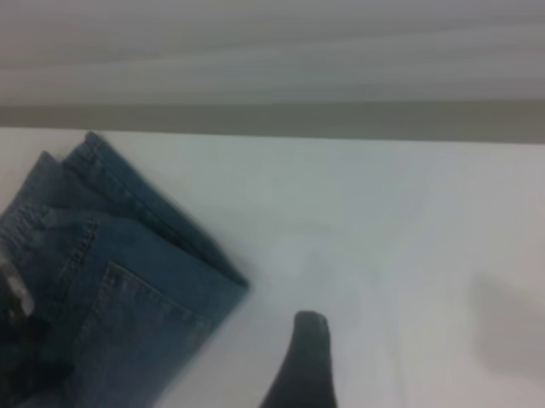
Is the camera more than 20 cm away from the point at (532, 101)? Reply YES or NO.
YES

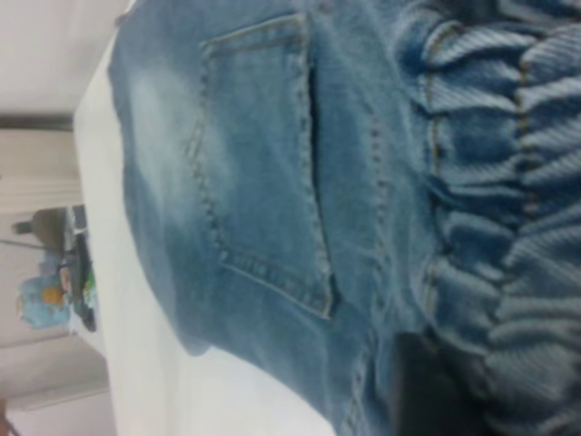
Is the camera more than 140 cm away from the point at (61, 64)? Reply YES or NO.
NO

